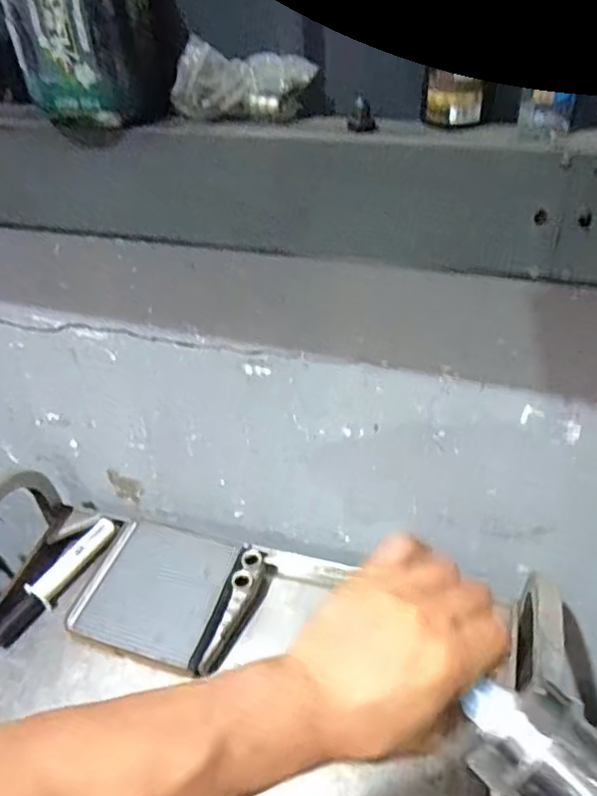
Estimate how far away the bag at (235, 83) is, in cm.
48.1
